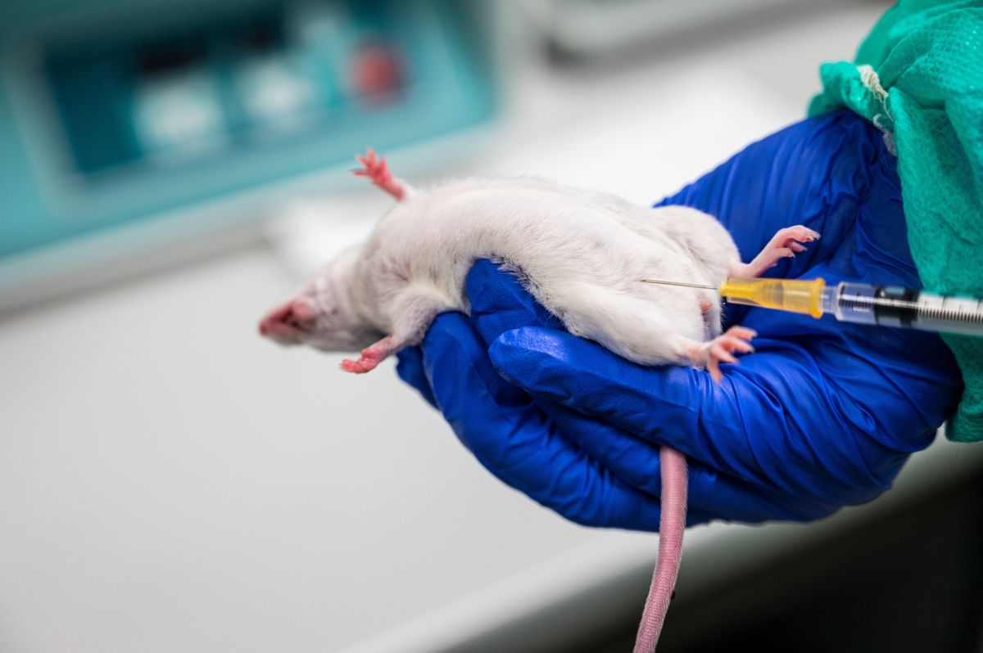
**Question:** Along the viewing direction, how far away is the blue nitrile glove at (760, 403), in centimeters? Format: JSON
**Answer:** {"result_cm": 24.2}

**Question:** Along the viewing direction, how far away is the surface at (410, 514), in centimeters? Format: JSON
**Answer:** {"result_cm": 34.4}

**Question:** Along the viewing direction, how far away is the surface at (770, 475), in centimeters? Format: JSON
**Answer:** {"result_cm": 24.5}

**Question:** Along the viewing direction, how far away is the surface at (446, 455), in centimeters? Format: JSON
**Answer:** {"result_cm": 36.0}

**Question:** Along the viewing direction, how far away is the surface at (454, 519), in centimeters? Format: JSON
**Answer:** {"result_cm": 34.4}

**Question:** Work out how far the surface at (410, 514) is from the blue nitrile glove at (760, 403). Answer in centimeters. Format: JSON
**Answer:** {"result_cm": 12.9}

